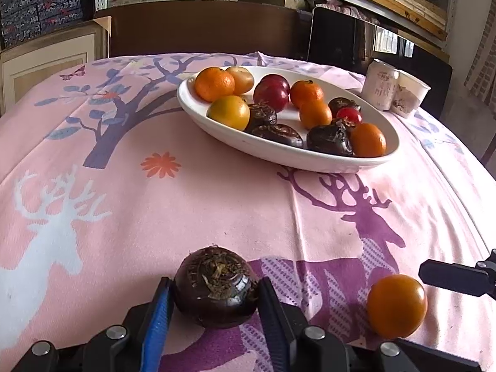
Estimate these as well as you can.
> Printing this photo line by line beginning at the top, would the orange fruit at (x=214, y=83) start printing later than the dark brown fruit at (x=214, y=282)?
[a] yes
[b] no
[b] no
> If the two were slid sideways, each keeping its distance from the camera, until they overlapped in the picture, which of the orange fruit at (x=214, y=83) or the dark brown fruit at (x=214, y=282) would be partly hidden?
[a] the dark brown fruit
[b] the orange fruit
[b] the orange fruit
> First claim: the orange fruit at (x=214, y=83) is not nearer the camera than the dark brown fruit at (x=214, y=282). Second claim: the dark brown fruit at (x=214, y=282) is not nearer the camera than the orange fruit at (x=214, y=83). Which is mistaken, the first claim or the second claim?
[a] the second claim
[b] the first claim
[a] the second claim
